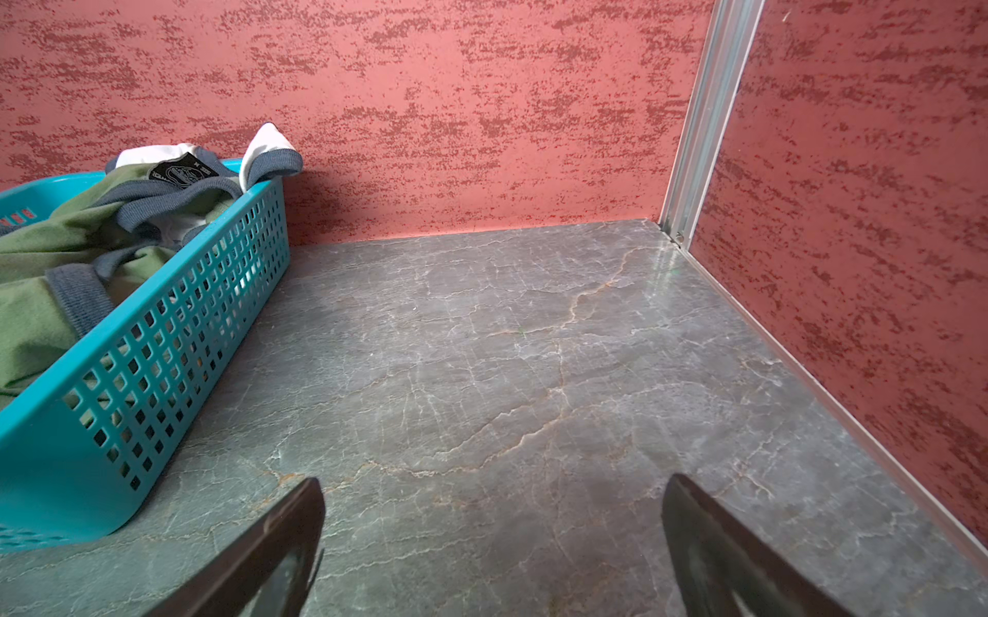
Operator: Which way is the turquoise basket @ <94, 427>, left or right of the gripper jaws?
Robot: left
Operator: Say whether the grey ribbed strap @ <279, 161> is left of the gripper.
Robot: yes
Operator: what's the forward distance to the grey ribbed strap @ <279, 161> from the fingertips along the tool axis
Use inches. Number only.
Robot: 10.2
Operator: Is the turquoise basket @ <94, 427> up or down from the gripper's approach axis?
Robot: down
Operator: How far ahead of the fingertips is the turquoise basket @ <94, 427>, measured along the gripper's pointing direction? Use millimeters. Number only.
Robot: 66
